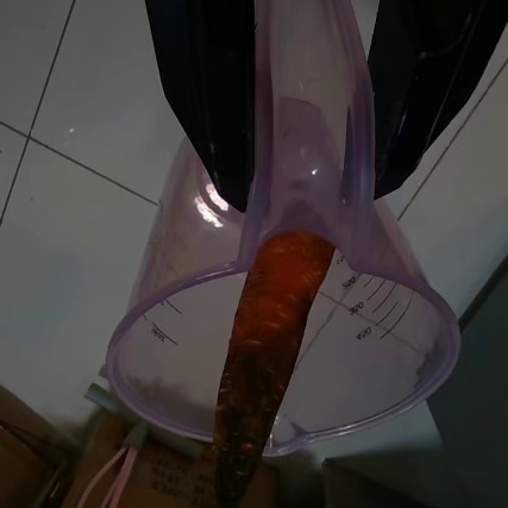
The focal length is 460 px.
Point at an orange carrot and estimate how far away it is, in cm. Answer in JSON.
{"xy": [265, 333], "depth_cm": 8.8}
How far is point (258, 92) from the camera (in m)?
0.09
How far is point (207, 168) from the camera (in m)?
0.08
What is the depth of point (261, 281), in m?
0.09
